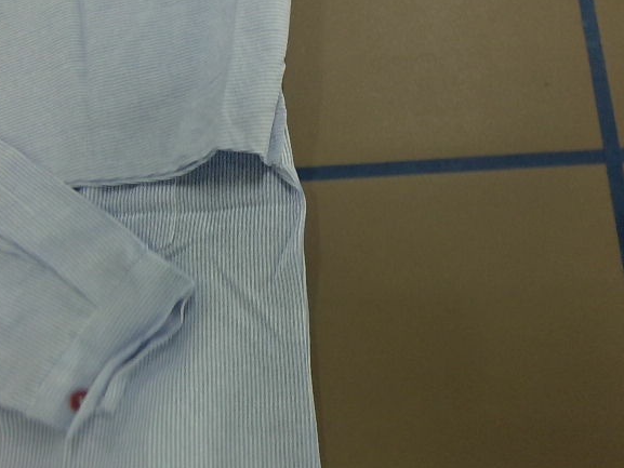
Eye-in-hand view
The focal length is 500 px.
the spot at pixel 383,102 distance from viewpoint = 330 millimetres
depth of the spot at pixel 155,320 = 298 millimetres
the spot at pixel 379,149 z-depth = 323 millimetres
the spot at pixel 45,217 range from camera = 323 millimetres
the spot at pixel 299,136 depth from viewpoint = 329 millimetres
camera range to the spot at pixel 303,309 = 302 millimetres
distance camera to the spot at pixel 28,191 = 330 millimetres
